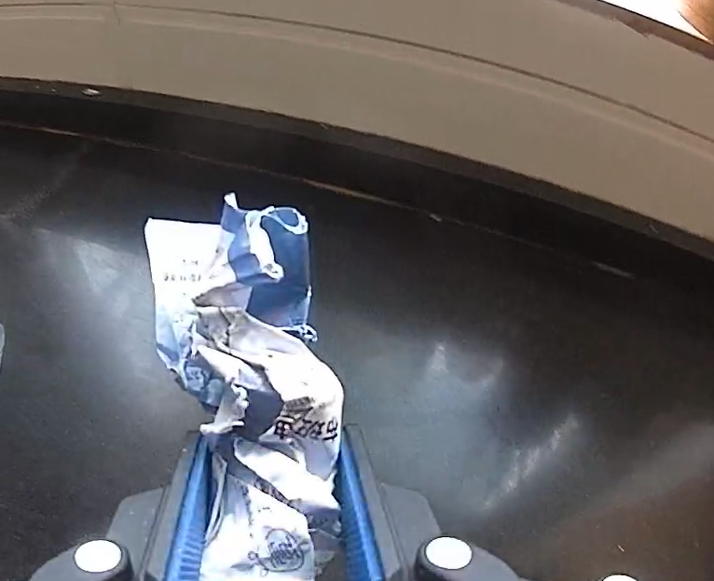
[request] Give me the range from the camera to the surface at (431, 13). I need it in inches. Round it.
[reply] 11 inches
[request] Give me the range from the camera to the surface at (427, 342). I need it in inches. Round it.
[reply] 13 inches
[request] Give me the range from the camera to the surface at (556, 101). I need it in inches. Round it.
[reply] 12 inches
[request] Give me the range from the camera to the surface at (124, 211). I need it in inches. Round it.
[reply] 14 inches
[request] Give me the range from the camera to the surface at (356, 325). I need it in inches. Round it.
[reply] 13 inches
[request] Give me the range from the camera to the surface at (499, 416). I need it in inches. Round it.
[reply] 12 inches
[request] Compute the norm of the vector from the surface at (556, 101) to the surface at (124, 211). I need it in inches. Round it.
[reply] 11 inches
